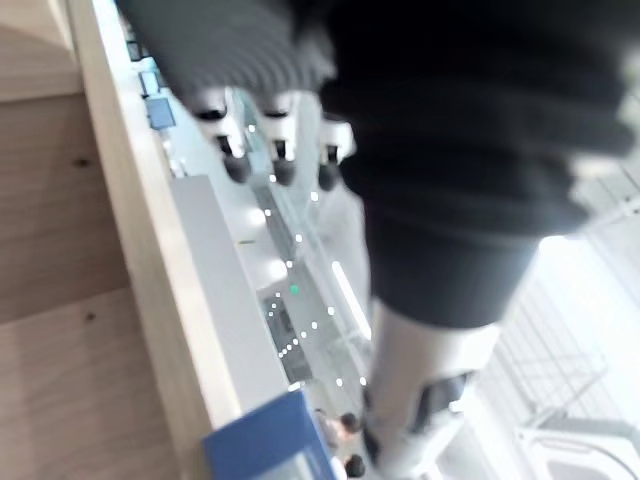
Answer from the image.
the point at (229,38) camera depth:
2.5 in
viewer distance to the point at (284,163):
8.6 in
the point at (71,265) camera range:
10.8 in
